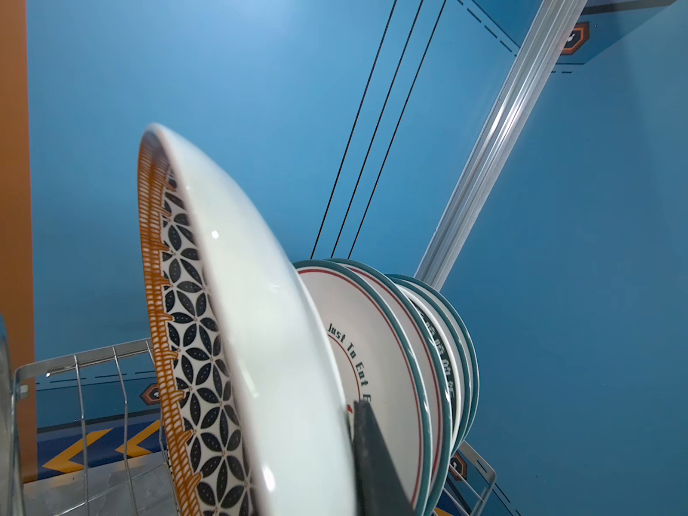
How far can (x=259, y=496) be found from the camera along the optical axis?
2.03 inches

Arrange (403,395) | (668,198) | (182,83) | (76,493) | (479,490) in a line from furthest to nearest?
(76,493) → (668,198) → (182,83) → (403,395) → (479,490)

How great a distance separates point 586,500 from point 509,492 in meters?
0.110

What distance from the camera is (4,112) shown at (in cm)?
24.1

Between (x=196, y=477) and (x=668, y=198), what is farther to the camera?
(x=668, y=198)

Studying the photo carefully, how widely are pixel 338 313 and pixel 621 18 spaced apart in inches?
21.62

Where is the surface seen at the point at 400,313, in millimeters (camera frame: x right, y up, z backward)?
(40, -36, -204)

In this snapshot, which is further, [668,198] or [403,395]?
[668,198]

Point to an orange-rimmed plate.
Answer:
(249, 334)

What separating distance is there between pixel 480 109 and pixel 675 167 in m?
0.257

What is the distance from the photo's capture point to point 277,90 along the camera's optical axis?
13.09 inches

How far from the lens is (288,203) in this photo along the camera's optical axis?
0.405 metres

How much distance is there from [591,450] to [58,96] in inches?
27.86

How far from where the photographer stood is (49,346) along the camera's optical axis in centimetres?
34.4

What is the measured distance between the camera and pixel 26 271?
300 mm

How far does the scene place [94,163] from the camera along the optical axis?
11.22 inches

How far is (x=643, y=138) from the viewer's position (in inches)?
14.61

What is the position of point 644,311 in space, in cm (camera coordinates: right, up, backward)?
(36.8, -6.0, -36.0)
